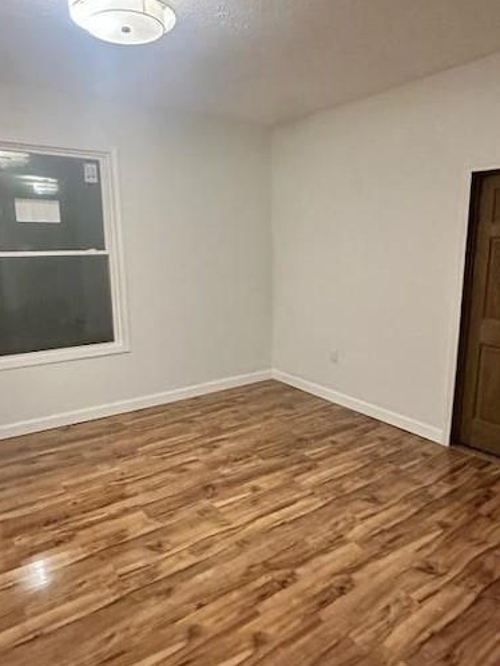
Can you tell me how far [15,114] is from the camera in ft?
11.5

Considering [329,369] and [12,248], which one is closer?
[12,248]

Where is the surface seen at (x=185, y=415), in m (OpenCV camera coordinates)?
(-0.58, 0.74, 4.20)

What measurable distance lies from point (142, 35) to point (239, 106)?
195 cm

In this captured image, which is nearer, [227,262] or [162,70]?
[162,70]

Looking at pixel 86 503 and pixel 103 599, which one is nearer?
pixel 103 599

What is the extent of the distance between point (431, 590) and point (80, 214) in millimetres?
3639

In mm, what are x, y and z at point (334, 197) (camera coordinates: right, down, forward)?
(776, -1233, 4152)

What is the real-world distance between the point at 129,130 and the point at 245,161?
3.92 feet

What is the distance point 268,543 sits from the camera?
2.39 meters

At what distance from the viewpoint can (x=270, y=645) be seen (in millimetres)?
1789

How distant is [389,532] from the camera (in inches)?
97.1

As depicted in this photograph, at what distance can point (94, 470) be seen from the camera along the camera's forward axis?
10.6 ft

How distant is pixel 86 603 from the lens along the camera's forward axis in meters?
2.03

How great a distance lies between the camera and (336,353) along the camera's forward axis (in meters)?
4.38

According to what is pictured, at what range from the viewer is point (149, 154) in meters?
4.09

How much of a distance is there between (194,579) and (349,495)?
1.11 m

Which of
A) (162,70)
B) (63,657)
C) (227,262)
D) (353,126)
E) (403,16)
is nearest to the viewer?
(63,657)

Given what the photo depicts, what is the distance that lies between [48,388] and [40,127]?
2089 mm

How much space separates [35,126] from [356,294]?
293cm

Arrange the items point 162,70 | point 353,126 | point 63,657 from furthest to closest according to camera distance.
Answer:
point 353,126 → point 162,70 → point 63,657

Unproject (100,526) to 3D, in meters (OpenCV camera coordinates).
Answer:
(-0.82, 1.07, 2.58)

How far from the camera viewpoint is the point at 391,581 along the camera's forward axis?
2.12m
